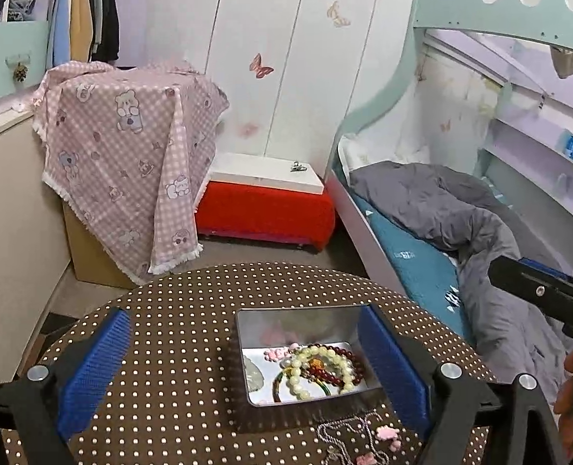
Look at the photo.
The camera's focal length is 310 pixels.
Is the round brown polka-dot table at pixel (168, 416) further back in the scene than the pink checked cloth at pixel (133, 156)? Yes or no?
no

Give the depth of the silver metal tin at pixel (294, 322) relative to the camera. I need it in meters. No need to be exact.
roughly 0.29 meters

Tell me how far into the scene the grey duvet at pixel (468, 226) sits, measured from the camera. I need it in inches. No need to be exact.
roughly 42 inches

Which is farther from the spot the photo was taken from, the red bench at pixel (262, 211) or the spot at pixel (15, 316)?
the red bench at pixel (262, 211)

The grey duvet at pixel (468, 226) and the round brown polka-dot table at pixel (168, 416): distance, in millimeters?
roughly 1178 millimeters

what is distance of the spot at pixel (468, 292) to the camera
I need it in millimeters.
roughly 876 millimeters

